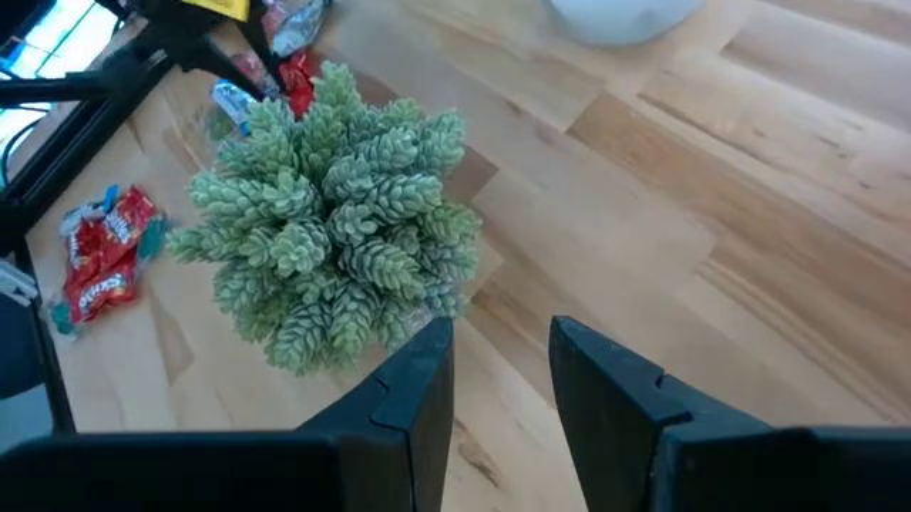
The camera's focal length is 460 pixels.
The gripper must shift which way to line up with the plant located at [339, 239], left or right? Pretty sure it's left.
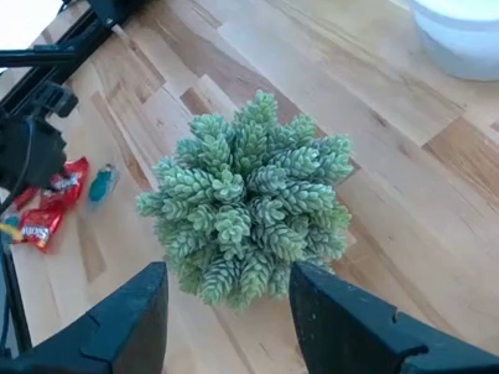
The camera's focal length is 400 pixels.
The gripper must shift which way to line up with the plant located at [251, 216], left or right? Pretty sure it's right.
